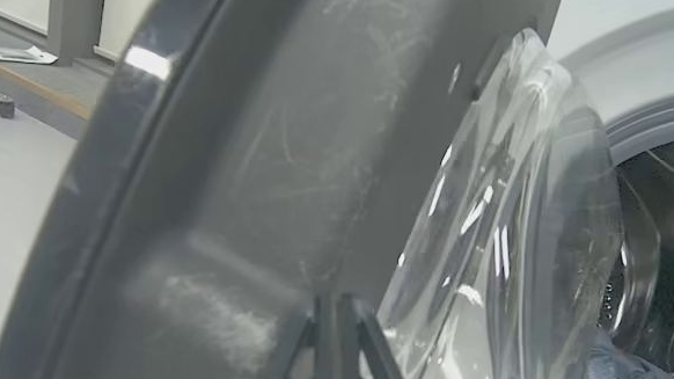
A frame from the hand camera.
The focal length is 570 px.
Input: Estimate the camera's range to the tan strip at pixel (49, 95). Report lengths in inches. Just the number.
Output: 77.0
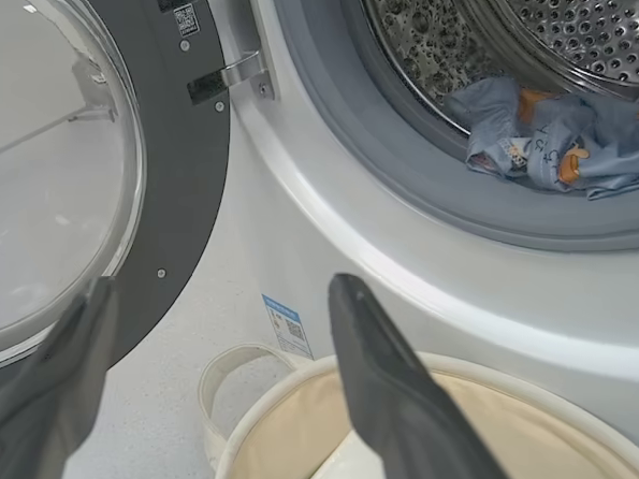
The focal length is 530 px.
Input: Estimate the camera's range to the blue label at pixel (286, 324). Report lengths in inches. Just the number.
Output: 25.7
